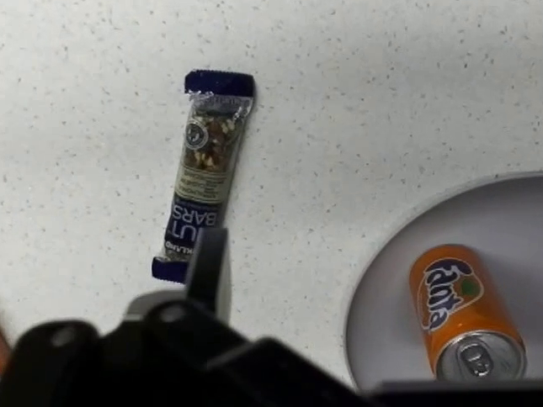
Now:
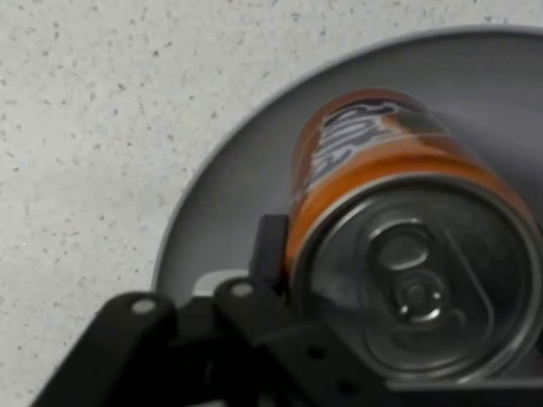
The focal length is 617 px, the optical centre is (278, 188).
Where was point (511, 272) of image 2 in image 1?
moved
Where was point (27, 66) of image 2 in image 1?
[258, 228]
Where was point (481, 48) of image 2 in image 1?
[506, 179]
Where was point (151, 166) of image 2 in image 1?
[331, 266]
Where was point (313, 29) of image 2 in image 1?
[413, 185]
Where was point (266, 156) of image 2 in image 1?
[395, 252]
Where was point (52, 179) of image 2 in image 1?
[276, 282]
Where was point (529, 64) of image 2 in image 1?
[534, 183]
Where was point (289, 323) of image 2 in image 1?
on the gripper
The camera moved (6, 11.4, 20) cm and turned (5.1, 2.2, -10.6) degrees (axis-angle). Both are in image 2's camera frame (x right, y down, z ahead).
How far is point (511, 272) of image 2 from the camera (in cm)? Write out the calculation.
Match in image 1: it moved, so can't triangulate
Depth by eye ≈ 13.1 cm
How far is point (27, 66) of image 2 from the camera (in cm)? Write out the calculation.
Match in image 1: (258, 228)
Lens distortion: small
Without the rotation = (258, 228) rotated by (-5.1, -2.2, 10.6) degrees = (222, 277)
Shift in y = 277 − 66 = 211 px
Pixels from centre = 277 − 188 = 89 px
Depth = (focal length × move down − pixels from centre × move ahead) ÷ shift = (617 × 11.4 − 89 × 20) ÷ 211 = (7033.8 − 1780) ÷ 211 = 5253.8 ÷ 211 = 24.9 cm
